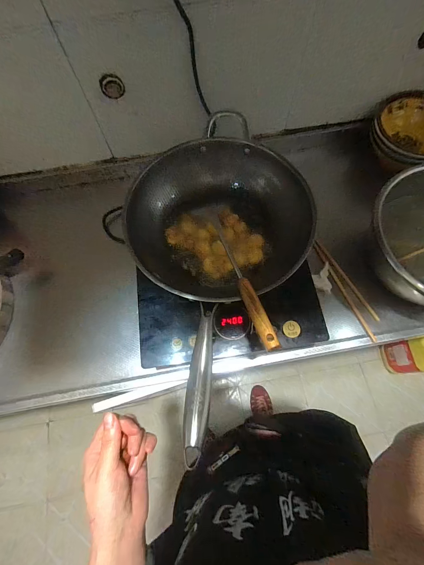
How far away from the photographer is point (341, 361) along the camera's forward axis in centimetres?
125.9

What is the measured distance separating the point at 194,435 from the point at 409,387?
4.522 ft

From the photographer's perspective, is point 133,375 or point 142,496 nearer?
point 142,496

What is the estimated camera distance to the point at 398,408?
3.723ft

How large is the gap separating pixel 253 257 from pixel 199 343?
0.690ft

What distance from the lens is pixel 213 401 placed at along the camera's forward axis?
1219mm

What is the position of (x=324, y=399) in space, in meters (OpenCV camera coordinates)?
(0.511, 0.532, 1.226)

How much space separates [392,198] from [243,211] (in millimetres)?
371

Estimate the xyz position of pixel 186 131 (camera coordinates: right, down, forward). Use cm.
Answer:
(-6.4, -37.6, 67.2)

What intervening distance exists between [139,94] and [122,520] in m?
0.720

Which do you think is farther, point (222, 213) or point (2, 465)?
point (2, 465)

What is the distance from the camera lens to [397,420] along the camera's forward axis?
1115 mm

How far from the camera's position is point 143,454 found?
0.287m

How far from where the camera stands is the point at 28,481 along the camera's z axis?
108.4 centimetres

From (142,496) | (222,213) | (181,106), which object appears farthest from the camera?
(181,106)

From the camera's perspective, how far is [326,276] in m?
0.601

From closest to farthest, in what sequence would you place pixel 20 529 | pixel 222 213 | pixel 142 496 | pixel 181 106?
1. pixel 142 496
2. pixel 222 213
3. pixel 181 106
4. pixel 20 529

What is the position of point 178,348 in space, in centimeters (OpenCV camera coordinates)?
(-5.8, 11.5, 47.1)

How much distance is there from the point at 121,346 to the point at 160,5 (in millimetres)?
643

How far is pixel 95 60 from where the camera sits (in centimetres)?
51.2

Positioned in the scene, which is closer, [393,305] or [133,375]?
[133,375]

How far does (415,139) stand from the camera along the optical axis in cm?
65.7

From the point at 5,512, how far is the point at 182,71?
1.615 meters
